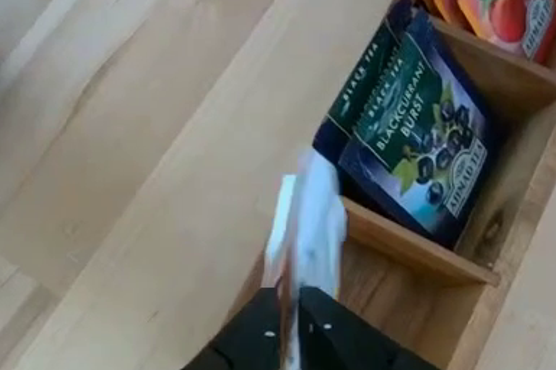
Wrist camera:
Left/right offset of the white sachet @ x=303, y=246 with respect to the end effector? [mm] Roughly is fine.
right 7
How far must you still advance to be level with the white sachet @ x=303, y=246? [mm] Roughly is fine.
9
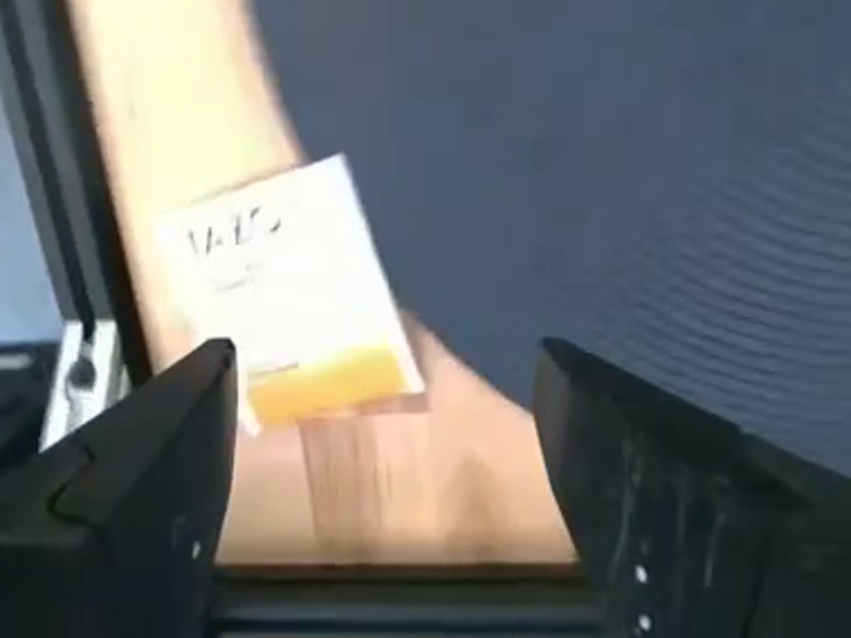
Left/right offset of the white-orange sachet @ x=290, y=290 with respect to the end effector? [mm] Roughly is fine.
left 25
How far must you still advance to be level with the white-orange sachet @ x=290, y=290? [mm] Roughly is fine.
125
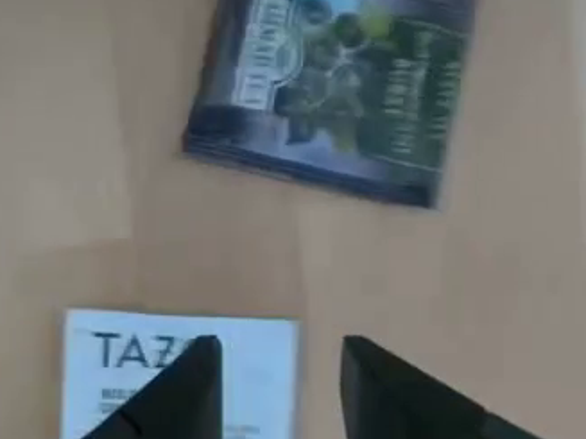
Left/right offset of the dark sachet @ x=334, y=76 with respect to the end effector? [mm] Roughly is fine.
right 23
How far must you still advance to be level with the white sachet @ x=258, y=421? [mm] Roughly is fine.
51
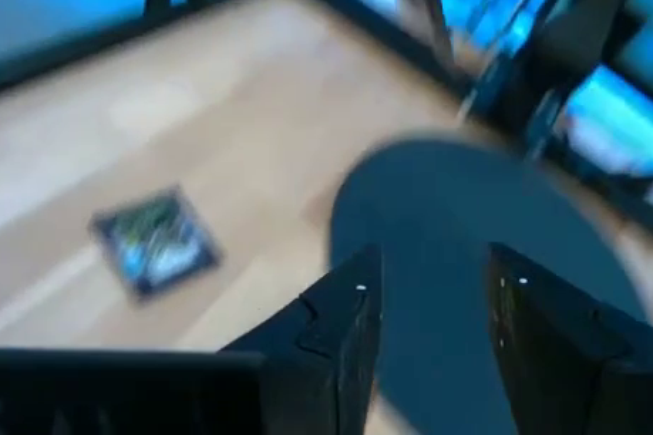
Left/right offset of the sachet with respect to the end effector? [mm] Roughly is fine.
left 179
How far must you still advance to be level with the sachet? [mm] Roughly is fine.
211
